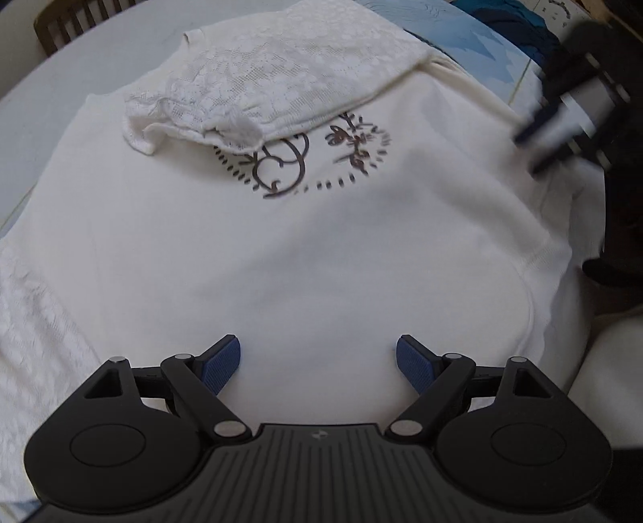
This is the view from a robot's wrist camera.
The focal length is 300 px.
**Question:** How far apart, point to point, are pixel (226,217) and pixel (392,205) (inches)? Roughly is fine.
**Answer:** 5 in or so.

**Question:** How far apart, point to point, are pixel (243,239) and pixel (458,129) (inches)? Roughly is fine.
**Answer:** 9 in or so.

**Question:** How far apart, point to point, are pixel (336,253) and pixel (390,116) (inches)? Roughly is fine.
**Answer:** 6 in or so.

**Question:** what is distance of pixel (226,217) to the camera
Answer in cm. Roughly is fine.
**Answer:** Close to 20 cm.

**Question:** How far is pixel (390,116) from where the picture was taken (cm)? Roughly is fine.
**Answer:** I'd say 24 cm.

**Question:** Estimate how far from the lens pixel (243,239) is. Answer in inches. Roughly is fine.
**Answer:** Close to 8 in.

